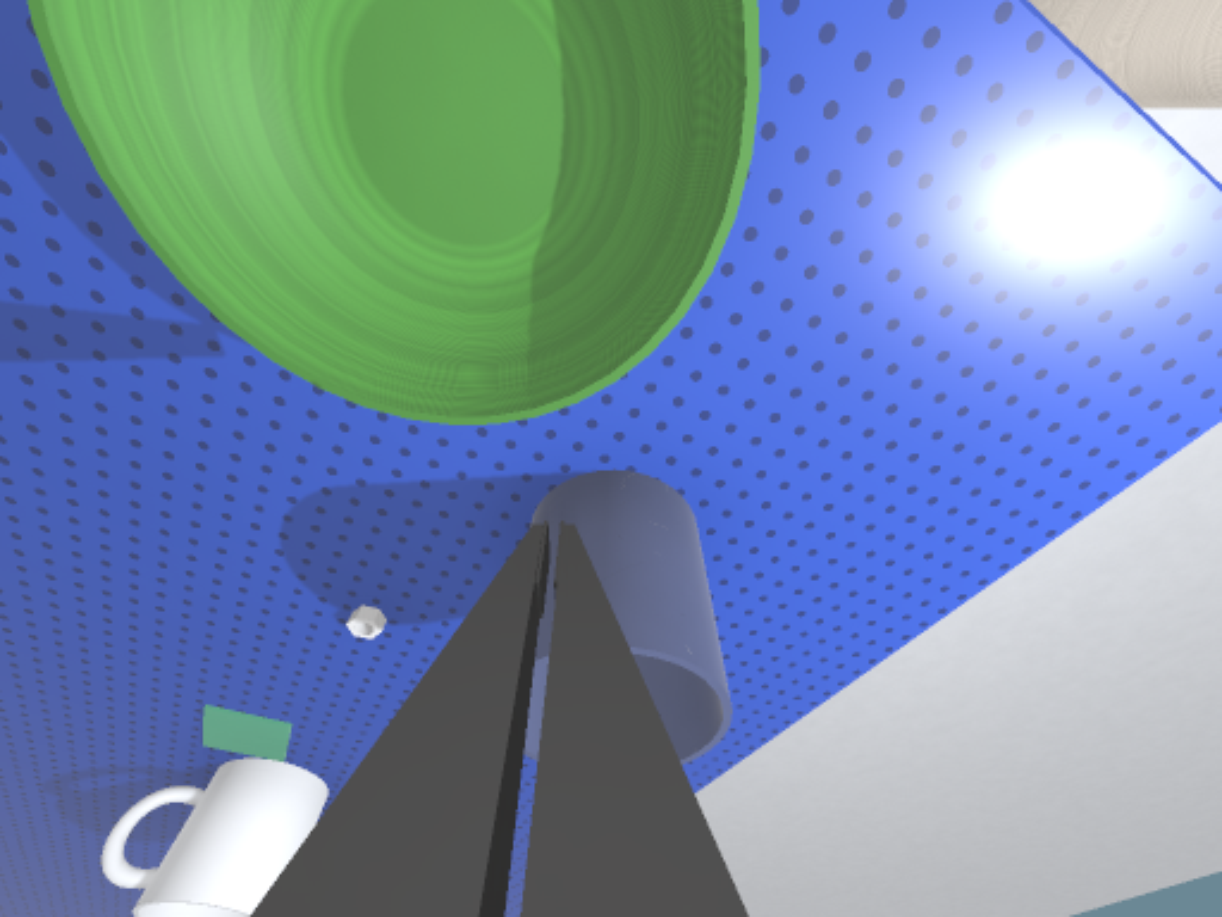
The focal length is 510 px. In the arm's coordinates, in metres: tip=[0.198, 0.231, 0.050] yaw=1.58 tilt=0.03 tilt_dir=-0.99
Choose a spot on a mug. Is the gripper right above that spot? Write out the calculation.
Mug: at (645, 600)
Spot straight below the gripper: (582, 350)
Offset right in the image ~ 0.023 m
Offset up in the image ~ -0.056 m
Image right, in the arm's axes = (cos(yaw), sin(yaw)) = (cos(1.58), sin(1.58)) = (-0.009, 1.000)
Image up, in the arm's axes = (-sin(yaw), cos(yaw)) = (-1.000, -0.009)
Move = offset right * image right + offset up * image up = 0.023 * (-0.009, 1.000) + (-0.056) * (-1.000, -0.009) = (0.056, 0.024) m
Target = tip + move = (0.198, 0.231) + (0.056, 0.024) = (0.254, 0.255) m
Distance to move = sqrt(0.056**2 + 0.024**2) = 0.061 m
Lined up (within 0.02 m)? 0.061 >= 0.02, so no
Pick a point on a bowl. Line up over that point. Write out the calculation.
Bowl: at (423, 177)
Spot straight below the gripper: (582, 350)
Offset right in the image ~ -0.047 m
Offset up in the image ~ 0.058 m
Image right, in the arm's axes = (cos(yaw), sin(yaw)) = (cos(1.58), sin(1.58)) = (-0.009, 1.000)
Image up, in the arm's axes = (-sin(yaw), cos(yaw)) = (-1.000, -0.009)
Move = offset right * image right + offset up * image up = -0.047 * (-0.009, 1.000) + 0.058 * (-1.000, -0.009) = (-0.058, -0.048) m
Target = tip + move = (0.198, 0.231) + (-0.058, -0.048) = (0.140, 0.183) m
Distance to move = sqrt((-0.058)**2 + (-0.048)**2) = 0.075 m
Lined up already (within 0.02 m)? 0.075 >= 0.02, so no
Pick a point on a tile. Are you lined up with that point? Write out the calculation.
Tile: at (244, 734)
Spot straight below the gripper: (582, 350)
Offset right in the image ~ -0.239 m
Offset up in the image ~ -0.281 m
Image right, in the arm's axes = (cos(yaw), sin(yaw)) = (cos(1.58), sin(1.58)) = (-0.009, 1.000)
Image up, in the arm's axes = (-sin(yaw), cos(yaw)) = (-1.000, -0.009)
Move = offset right * image right + offset up * image up = -0.239 * (-0.009, 1.000) + (-0.281) * (-1.000, -0.009) = (0.283, -0.236) m
Target = tip + move = (0.198, 0.231) + (0.283, -0.236) = (0.481, -0.005) m
Distance to move = sqrt(0.283**2 + (-0.236)**2) = 0.368 m
Lined up (within 0.02 m)? 0.368 >= 0.02, so no
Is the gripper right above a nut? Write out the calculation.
Nut: at (366, 622)
Spot straight below the gripper: (582, 350)
Offset right in the image ~ -0.118 m
Offset up in the image ~ -0.150 m
Image right, in the arm's axes = (cos(yaw), sin(yaw)) = (cos(1.58), sin(1.58)) = (-0.009, 1.000)
Image up, in the arm's axes = (-sin(yaw), cos(yaw)) = (-1.000, -0.009)
Move = offset right * image right + offset up * image up = -0.118 * (-0.009, 1.000) + (-0.150) * (-1.000, -0.009) = (0.151, -0.117) m
Target = tip + move = (0.198, 0.231) + (0.151, -0.117) = (0.349, 0.114) m
Distance to move = sqrt(0.151**2 + (-0.117)**2) = 0.191 m
Lined up (within 0.02 m)? 0.191 >= 0.02, so no
